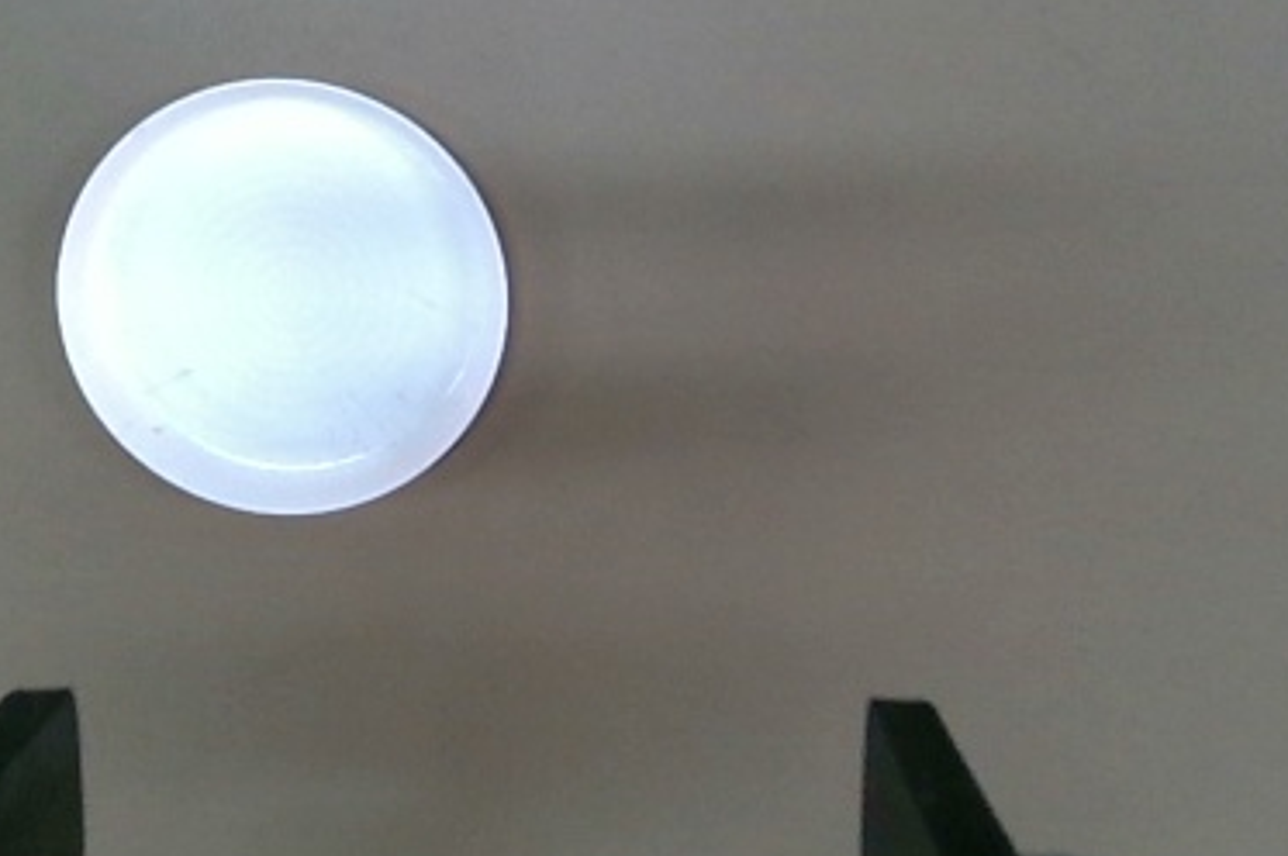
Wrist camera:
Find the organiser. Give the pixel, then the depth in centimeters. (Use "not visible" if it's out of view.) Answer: not visible
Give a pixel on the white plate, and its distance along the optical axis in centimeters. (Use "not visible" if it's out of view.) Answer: [277, 295], 56.4 cm
